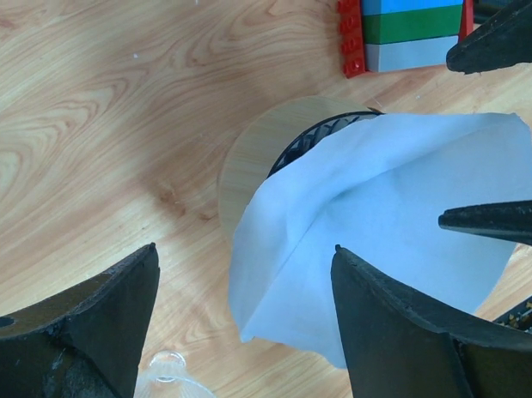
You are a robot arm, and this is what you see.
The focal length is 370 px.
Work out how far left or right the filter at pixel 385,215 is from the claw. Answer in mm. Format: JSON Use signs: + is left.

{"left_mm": -57}

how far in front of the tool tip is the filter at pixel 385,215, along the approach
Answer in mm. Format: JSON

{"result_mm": 13}

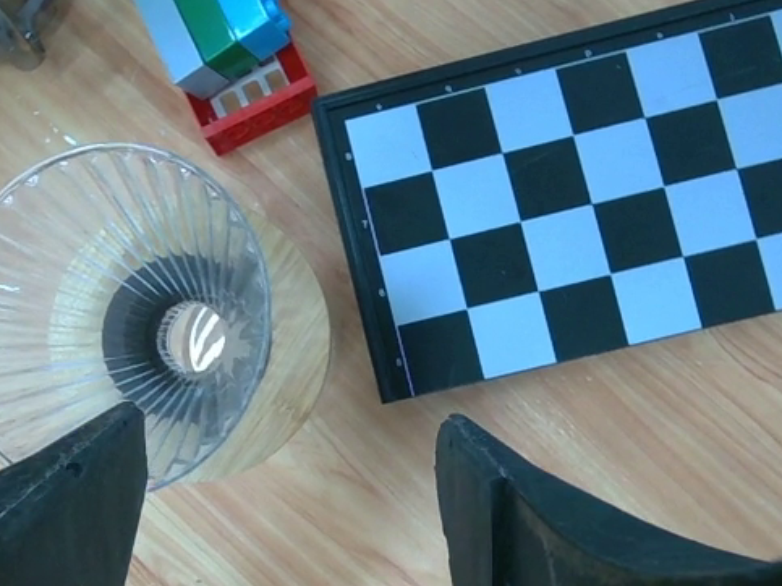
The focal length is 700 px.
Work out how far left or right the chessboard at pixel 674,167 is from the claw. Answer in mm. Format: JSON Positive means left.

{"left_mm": -180}

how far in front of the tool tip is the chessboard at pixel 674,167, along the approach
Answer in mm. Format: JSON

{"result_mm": 199}

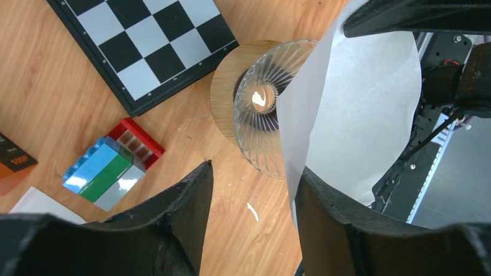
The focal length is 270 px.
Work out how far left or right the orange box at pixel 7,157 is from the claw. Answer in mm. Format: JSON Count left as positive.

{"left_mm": 279}

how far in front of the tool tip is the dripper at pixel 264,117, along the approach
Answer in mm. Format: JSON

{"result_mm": 76}

